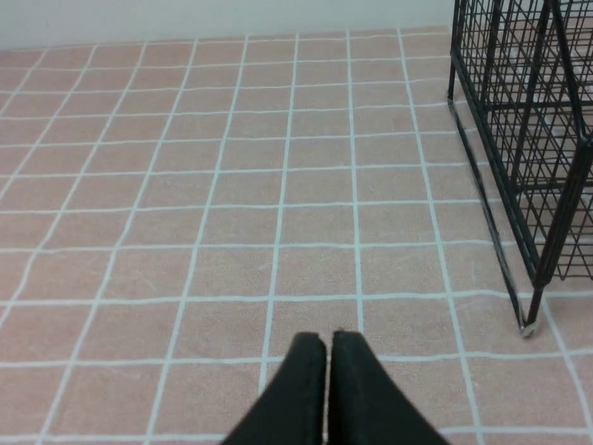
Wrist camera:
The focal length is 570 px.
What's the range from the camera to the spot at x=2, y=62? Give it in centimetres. Roughly 54.4 cm
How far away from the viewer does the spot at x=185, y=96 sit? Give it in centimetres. Roughly 47.8 cm
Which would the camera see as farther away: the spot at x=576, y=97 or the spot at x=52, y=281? The spot at x=52, y=281
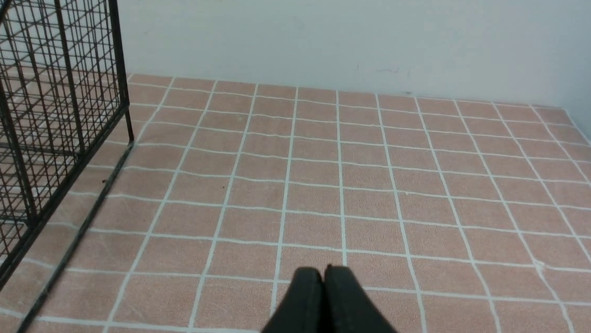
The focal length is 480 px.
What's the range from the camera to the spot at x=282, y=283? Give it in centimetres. Roughly 38.5 cm
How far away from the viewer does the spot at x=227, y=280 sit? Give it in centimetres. Roughly 38.4 cm
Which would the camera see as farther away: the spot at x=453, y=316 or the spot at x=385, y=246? The spot at x=385, y=246
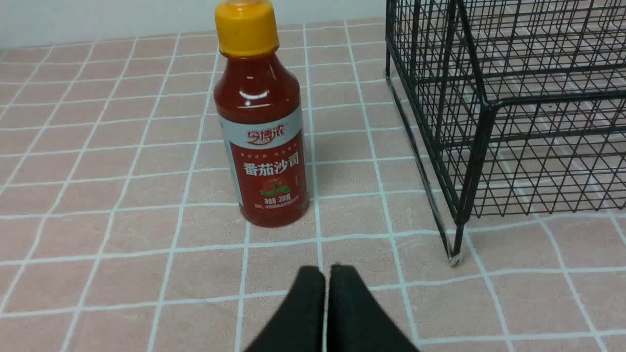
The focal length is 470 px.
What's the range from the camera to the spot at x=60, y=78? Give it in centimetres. Roughly 48.5 cm
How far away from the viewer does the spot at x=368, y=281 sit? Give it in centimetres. Roughly 27.8 cm
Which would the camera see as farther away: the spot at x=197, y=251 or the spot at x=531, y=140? The spot at x=531, y=140
